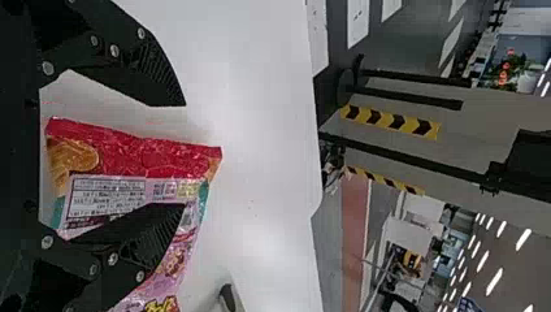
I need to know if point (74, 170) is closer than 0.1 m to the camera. No
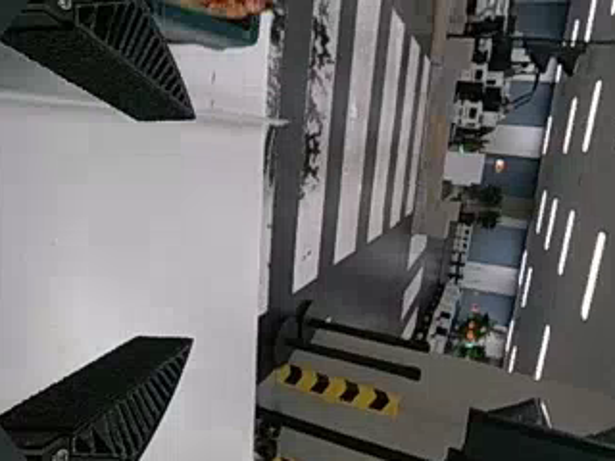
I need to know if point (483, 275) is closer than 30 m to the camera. Yes
